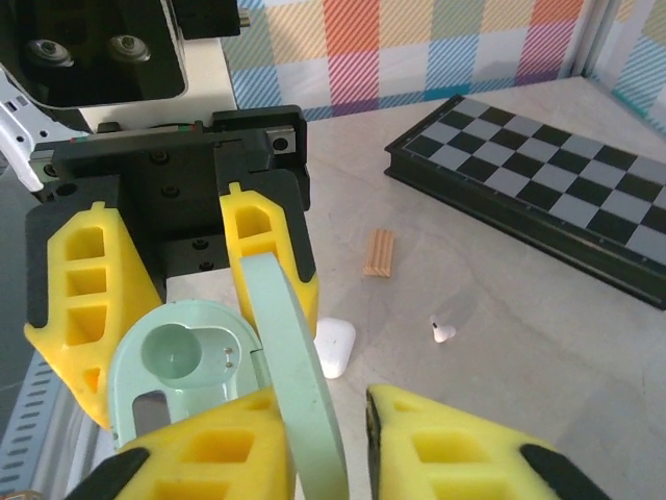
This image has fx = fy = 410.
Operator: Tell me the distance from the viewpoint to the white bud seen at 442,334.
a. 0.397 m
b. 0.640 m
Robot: a. 0.397 m
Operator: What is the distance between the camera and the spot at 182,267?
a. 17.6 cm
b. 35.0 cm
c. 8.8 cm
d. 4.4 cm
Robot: a. 17.6 cm
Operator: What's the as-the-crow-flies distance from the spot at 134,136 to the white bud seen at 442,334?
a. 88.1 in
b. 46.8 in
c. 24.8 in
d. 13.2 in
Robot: d. 13.2 in
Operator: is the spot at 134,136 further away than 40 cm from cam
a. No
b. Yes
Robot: a. No
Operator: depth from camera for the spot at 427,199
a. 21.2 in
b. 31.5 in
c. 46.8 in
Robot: a. 21.2 in
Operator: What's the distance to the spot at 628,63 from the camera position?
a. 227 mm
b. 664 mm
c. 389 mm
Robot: b. 664 mm
